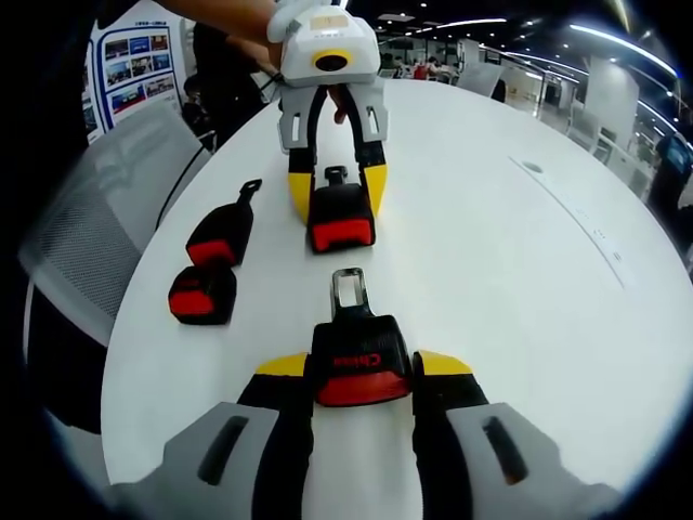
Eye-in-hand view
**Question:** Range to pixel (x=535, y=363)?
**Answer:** ~0.109m

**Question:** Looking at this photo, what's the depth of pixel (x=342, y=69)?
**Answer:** ~0.134m

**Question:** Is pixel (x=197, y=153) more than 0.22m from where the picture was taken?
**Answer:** yes

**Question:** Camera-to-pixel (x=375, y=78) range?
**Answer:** ~0.153m

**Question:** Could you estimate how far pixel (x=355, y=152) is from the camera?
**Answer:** ~0.193m

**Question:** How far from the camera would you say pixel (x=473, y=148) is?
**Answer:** ~0.337m

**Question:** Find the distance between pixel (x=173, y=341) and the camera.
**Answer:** ~0.137m

